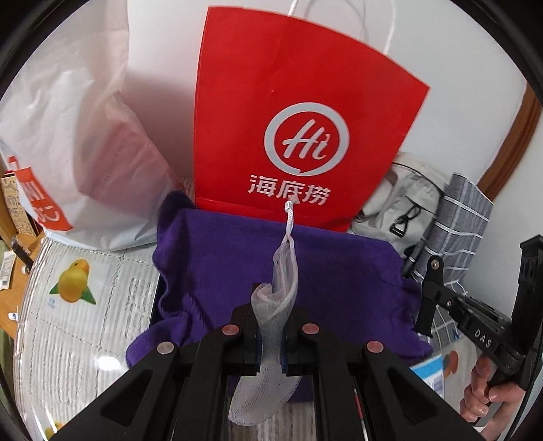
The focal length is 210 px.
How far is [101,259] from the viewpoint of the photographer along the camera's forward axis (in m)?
0.21

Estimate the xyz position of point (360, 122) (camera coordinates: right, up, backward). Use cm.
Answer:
(9.1, 11.1, -17.0)

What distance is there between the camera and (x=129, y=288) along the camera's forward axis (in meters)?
0.21

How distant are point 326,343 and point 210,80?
7.82 inches

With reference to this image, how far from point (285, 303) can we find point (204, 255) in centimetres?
19.0

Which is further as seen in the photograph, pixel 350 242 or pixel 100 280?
pixel 350 242

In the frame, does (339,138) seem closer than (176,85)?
Yes

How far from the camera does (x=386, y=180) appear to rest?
0.27 meters

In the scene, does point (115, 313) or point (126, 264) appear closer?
point (115, 313)

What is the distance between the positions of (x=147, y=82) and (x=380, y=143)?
0.32 meters

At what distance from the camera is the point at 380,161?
0.676 ft

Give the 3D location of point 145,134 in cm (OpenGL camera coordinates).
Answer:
(-13.6, 11.2, -18.2)

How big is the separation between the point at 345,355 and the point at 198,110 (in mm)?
209

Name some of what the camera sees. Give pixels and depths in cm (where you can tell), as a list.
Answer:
- red paper bag [292, 112]: 16.4 cm
- white plastic bag [78, 153]
- purple cloth [221, 265]: 25.6 cm
- white mesh pouch [283, 271]

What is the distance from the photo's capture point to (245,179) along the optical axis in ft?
0.74

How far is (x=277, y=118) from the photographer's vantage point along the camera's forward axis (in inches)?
6.66

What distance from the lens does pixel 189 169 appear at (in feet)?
1.02

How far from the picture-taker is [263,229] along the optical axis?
10.76 inches
